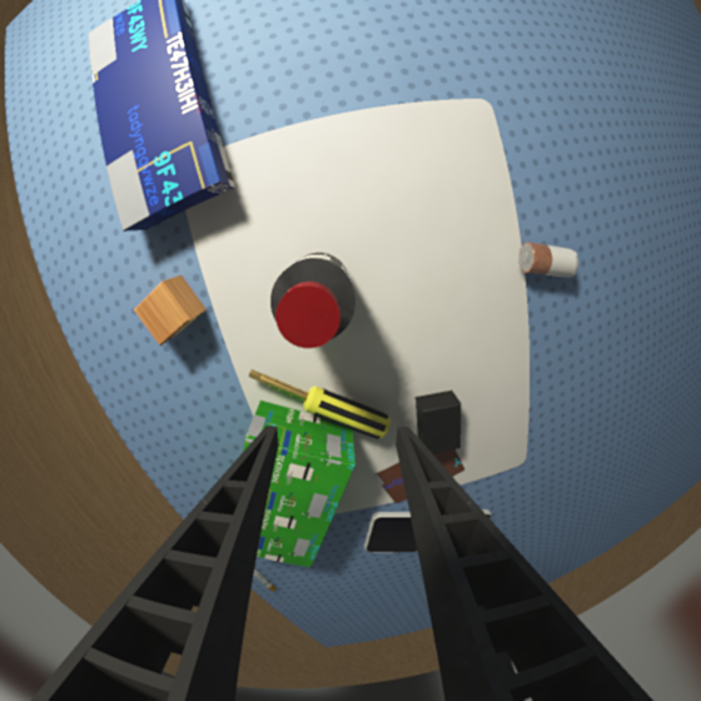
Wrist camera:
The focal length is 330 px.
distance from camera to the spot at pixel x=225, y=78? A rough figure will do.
Close to 0.20 metres.
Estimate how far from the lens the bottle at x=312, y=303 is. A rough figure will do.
Roughly 0.15 metres.
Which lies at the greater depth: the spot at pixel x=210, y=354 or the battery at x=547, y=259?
The spot at pixel x=210, y=354, by depth.
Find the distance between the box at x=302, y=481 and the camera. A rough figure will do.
Approximately 0.25 metres.
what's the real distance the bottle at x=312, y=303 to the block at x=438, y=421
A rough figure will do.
Close to 0.18 metres.
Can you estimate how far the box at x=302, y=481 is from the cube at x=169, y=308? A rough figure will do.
That's roughly 0.17 metres.
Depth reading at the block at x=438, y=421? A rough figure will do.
Looks like 0.27 metres.
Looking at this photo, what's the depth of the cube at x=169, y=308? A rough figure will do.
Maybe 0.22 metres.
